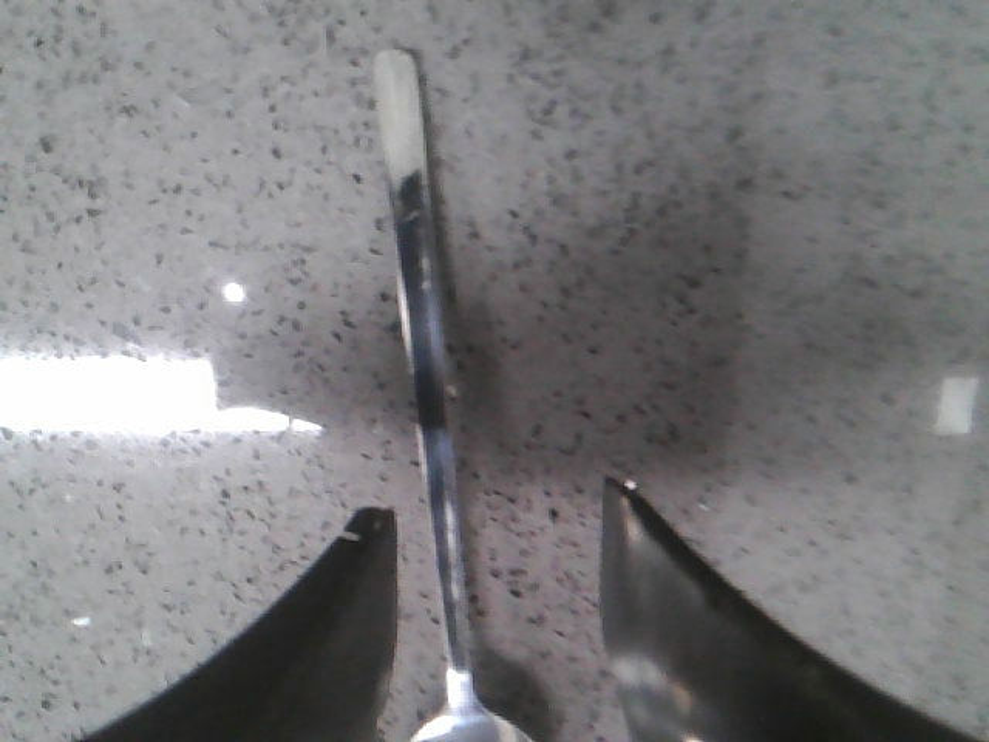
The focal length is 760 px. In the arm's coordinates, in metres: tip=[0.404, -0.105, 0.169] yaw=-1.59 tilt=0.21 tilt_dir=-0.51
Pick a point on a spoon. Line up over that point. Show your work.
Spoon: at (465, 719)
Spot straight below the gripper: (481, 455)
Offset right in the image ≈ -0.006 m
Offset up in the image ≈ -0.064 m
Image right, in the arm's axes = (cos(yaw), sin(yaw)) = (cos(-1.59), sin(-1.59)) = (-0.019, -1.000)
Image up, in the arm's axes = (-sin(yaw), cos(yaw)) = (1.000, -0.019)
Move = offset right * image right + offset up * image up = -0.006 * (-0.019, -1.000) + (-0.064) * (1.000, -0.019) = (-0.064, 0.007) m
Goal = tip + move = (0.404, -0.105) + (-0.064, 0.007) = (0.340, -0.098) m
Length of the move = sqrt((-0.064)^2 + 0.007^2) = 0.064 m
Lined up before the move (within 0.02 m)? 0.064 >= 0.02, so no
